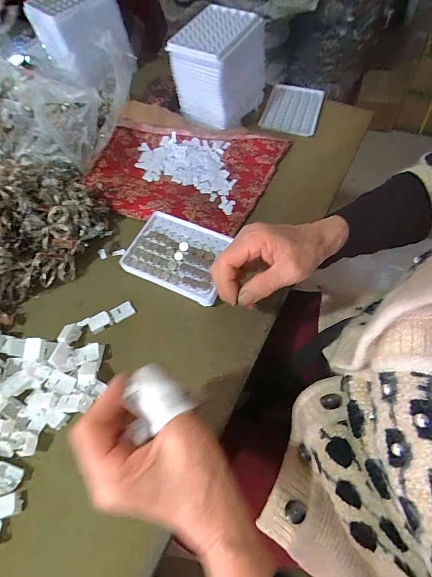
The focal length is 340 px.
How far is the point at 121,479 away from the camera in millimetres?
198

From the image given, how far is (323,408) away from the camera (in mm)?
362

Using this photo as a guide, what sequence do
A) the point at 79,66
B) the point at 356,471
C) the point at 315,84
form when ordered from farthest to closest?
the point at 315,84 > the point at 79,66 > the point at 356,471

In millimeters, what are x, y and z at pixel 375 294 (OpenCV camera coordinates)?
(235, 9, 498)

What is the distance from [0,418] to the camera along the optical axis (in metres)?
0.354

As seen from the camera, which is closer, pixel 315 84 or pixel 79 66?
pixel 79 66

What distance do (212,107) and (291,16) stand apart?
1.158 m

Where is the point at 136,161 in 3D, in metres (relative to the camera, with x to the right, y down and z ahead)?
(-0.130, -0.206, 0.549)

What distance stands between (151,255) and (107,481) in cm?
28.1

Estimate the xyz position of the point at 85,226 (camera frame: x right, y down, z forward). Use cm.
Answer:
(-17.5, -8.2, 45.0)

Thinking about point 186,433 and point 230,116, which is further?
point 230,116

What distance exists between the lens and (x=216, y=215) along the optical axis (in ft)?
1.596

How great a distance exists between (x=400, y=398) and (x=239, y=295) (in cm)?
15.4

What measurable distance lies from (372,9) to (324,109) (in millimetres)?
1275

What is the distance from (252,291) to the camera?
31.8 centimetres

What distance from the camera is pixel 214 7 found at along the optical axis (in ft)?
1.719

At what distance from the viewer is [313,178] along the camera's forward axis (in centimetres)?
55.0

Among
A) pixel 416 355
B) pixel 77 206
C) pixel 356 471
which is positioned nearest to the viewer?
pixel 416 355

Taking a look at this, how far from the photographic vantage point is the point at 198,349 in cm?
39.8

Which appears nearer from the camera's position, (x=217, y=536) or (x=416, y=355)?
(x=217, y=536)

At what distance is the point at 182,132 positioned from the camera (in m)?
0.552

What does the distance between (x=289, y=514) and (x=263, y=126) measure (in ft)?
1.881

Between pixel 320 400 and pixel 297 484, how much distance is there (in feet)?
0.310
